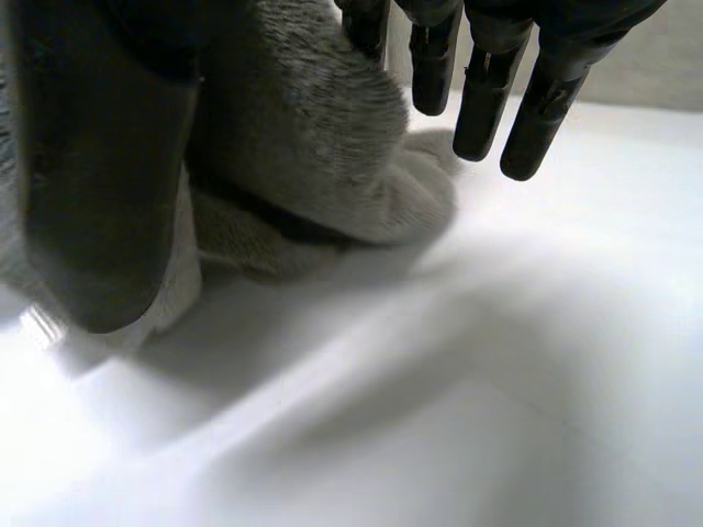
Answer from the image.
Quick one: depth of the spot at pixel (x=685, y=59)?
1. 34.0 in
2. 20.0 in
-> 2
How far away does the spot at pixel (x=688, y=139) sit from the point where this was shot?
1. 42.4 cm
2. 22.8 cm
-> 1
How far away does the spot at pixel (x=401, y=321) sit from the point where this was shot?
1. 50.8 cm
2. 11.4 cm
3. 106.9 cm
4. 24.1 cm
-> 4
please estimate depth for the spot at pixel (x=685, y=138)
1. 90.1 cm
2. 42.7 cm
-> 2
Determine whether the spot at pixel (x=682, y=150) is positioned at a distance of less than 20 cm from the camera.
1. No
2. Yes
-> 1
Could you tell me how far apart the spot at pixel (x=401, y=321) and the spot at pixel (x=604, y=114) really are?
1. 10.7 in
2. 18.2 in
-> 2
